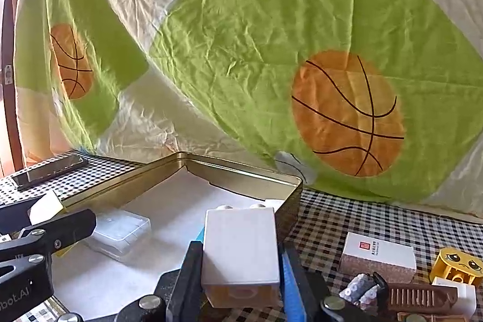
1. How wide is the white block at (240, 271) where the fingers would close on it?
3.1 cm
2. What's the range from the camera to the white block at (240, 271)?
10.7 cm
